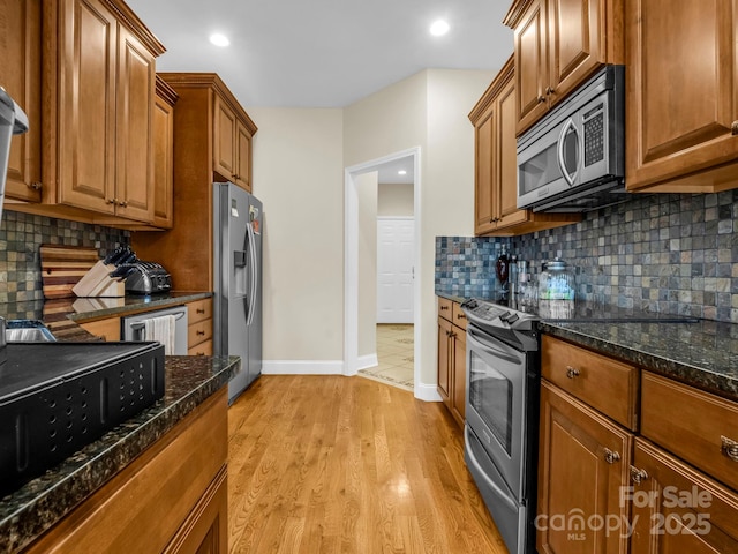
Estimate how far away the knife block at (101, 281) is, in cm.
241.2
